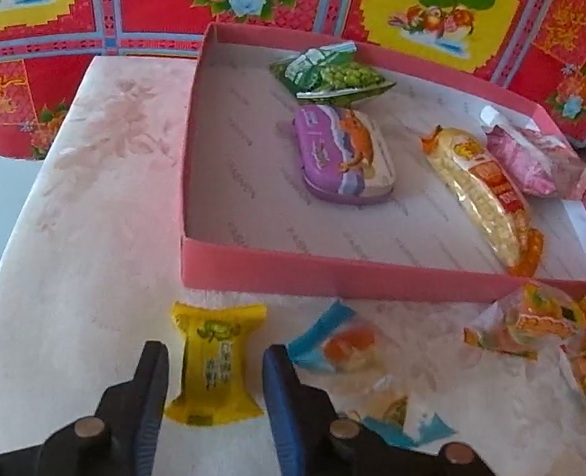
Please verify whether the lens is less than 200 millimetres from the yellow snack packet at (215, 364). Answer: yes
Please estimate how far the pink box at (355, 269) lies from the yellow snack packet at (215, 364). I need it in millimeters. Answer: about 58 millimetres
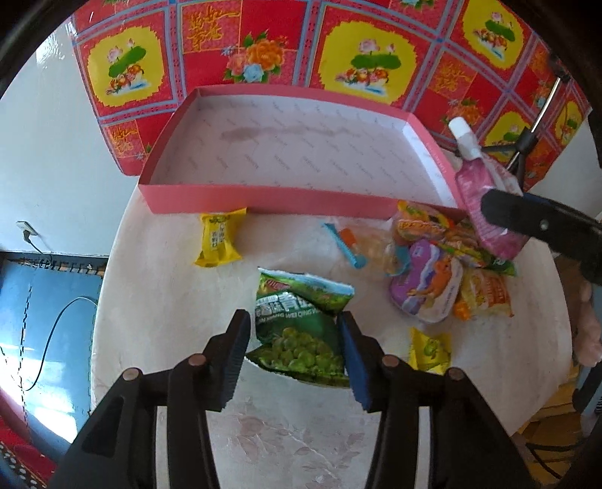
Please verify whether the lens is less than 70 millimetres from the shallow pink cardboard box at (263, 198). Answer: no
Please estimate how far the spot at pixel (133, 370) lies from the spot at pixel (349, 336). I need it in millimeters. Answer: about 92 millimetres
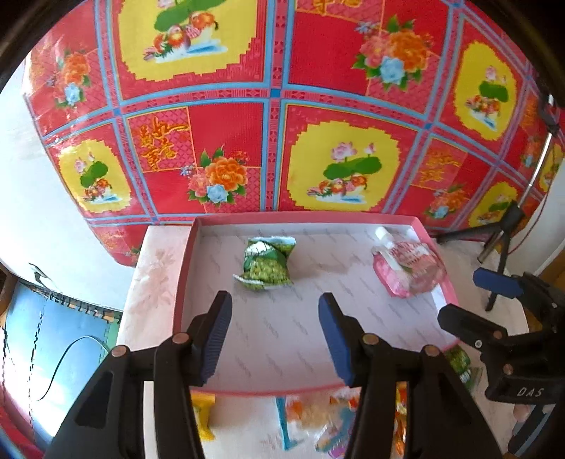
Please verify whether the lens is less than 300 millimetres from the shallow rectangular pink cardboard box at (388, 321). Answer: yes
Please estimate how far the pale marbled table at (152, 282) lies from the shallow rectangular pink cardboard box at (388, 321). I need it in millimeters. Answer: about 251 millimetres
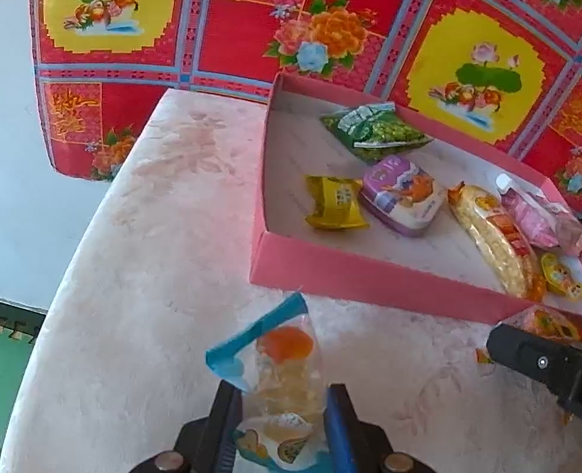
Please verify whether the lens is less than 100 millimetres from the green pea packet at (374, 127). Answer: no
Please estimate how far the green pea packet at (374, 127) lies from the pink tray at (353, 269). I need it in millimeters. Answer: about 133 millimetres
